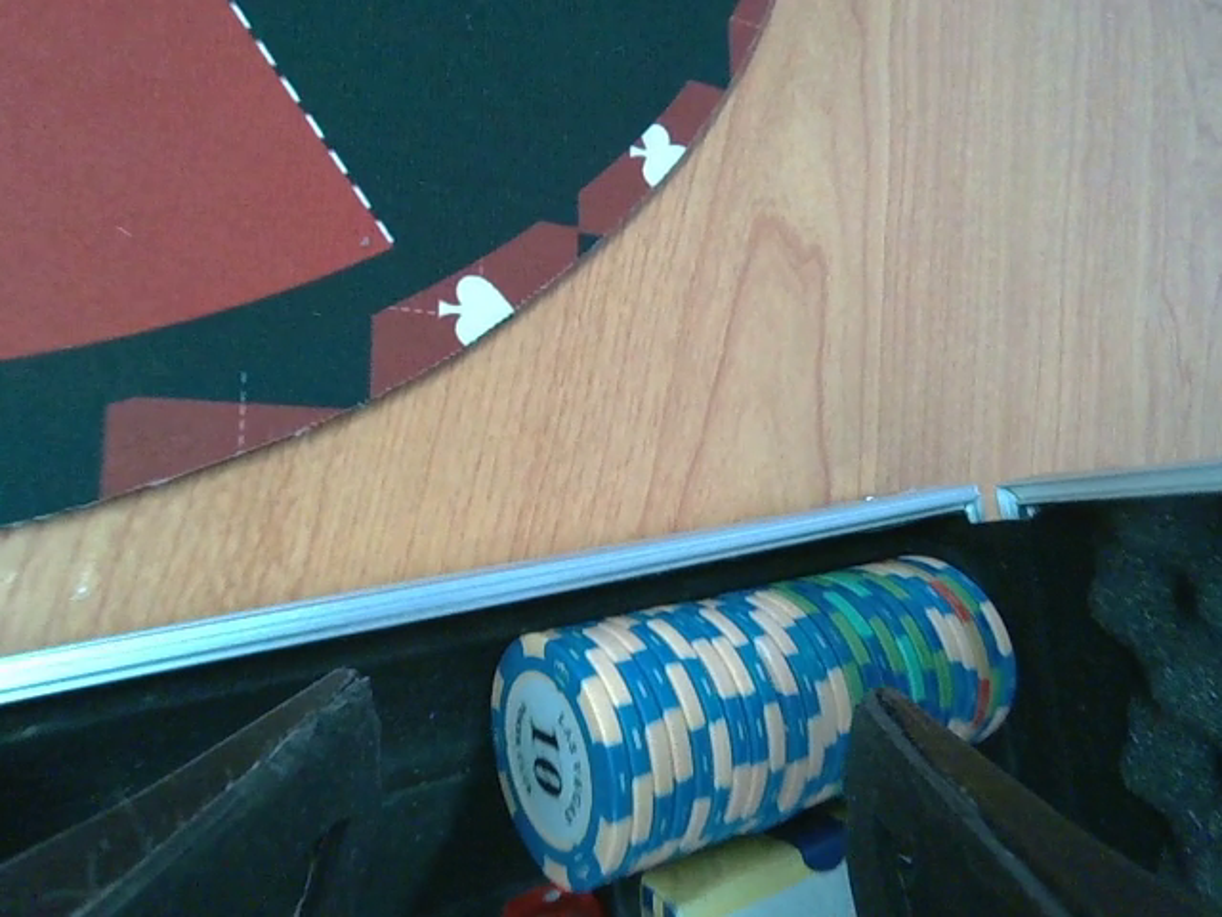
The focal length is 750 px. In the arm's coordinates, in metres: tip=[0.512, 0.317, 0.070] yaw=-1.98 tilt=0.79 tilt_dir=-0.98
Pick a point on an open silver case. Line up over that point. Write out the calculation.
Open silver case: pixel (571, 574)
Where the gripper would land: (563, 690)
Gap right in the picture ≈ 0.002 m
Gap up in the picture ≈ 0.017 m
Picture right, in the arm's axes = (cos(yaw), sin(yaw)) = (cos(-1.98), sin(-1.98)) = (-0.398, -0.917)
Picture up, in the arm's axes = (-sin(yaw), cos(yaw)) = (0.917, -0.398)
Move = gap right × picture right + gap up × picture up = 0.002 × (-0.398, -0.917) + 0.017 × (0.917, -0.398) = (0.015, -0.009) m
Target = tip + move = (0.512, 0.317) + (0.015, -0.009) = (0.527, 0.308) m
Length of the move = √(0.015² + (-0.009)²) = 0.017 m
Lined up before the move (within 0.02 m)? 0.017 < 0.02, so yes
